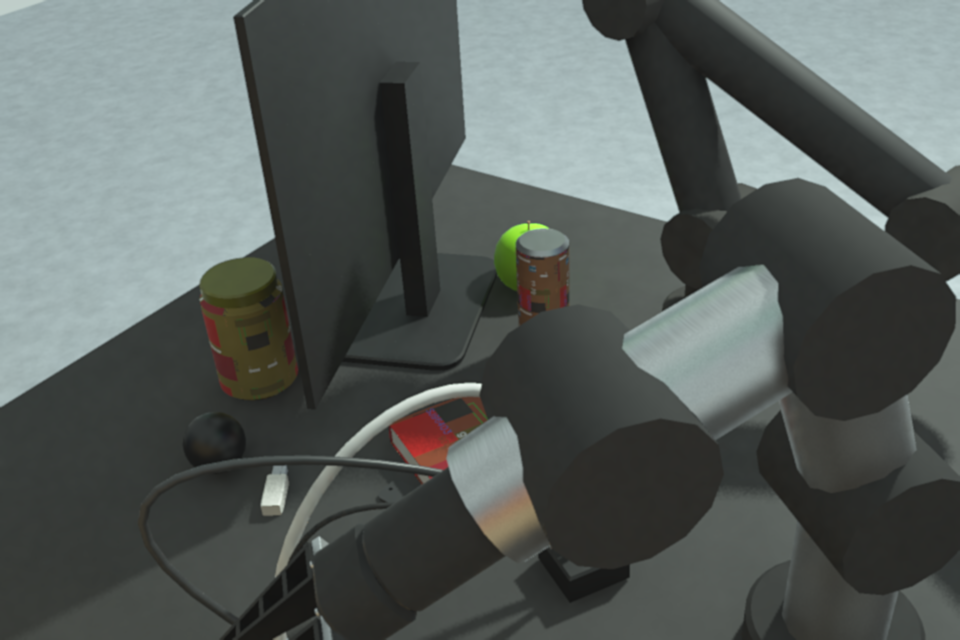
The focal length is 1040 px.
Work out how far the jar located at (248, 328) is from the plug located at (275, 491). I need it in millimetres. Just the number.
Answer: 168
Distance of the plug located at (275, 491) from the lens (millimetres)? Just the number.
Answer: 925
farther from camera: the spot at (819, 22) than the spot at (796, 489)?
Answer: Yes.
